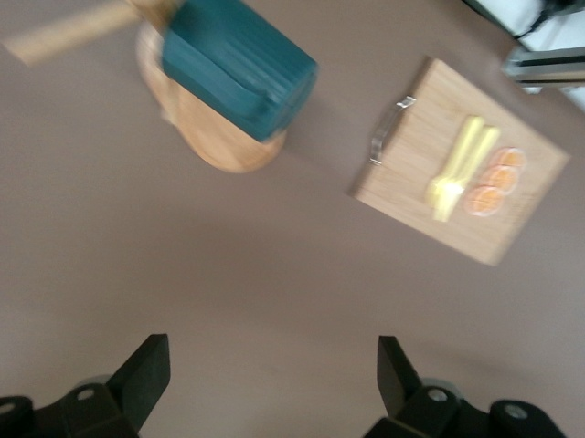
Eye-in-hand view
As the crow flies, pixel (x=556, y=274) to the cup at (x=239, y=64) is 32.3 in.
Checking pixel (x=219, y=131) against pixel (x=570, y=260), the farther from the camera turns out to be pixel (x=570, y=260).
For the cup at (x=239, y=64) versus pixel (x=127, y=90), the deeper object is pixel (x=127, y=90).
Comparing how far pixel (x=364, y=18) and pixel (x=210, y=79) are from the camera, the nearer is pixel (x=210, y=79).
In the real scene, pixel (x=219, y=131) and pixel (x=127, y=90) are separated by 5.0 in, point to point.
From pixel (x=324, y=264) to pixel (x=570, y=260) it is 21.9 in.
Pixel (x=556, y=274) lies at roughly 29.7 in from the camera.
